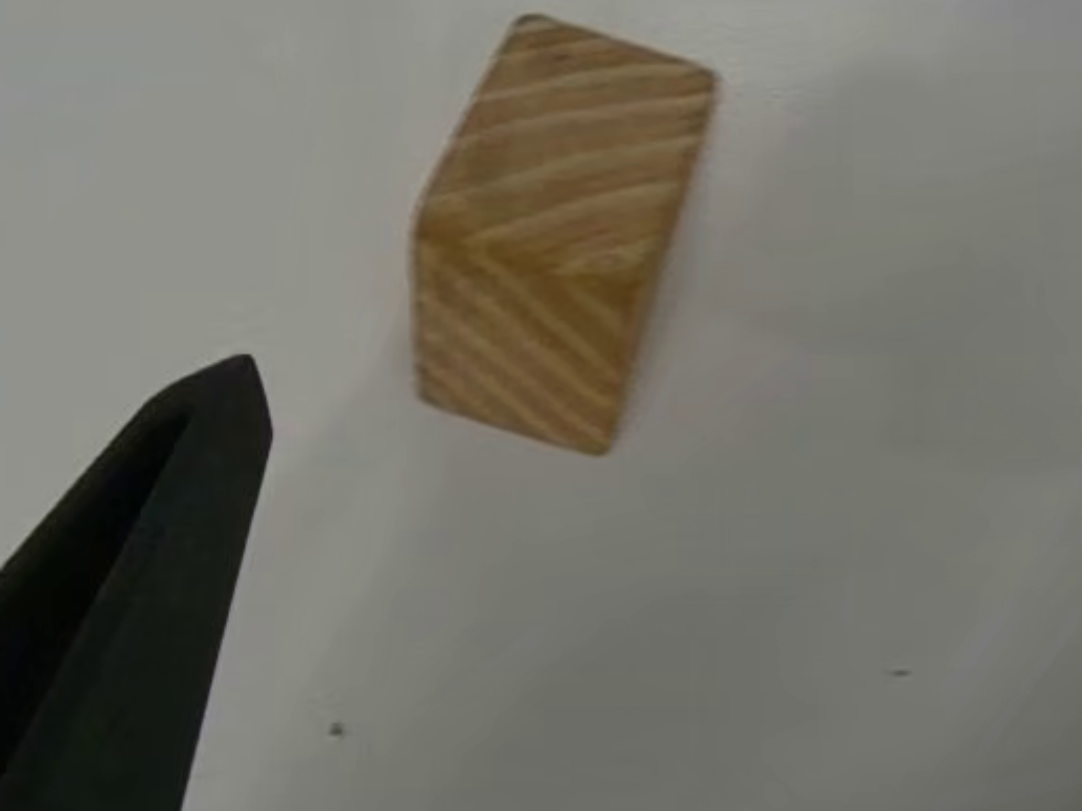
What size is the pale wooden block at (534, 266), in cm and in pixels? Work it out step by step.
True size ~ 4.7 cm
Edges: (488, 422), (602, 36)
Apparent size = sqrt((602 - 488)**2 + (422 - 36)**2) = 402 px
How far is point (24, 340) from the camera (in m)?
0.171
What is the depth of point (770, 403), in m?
0.165
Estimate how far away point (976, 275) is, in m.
0.160
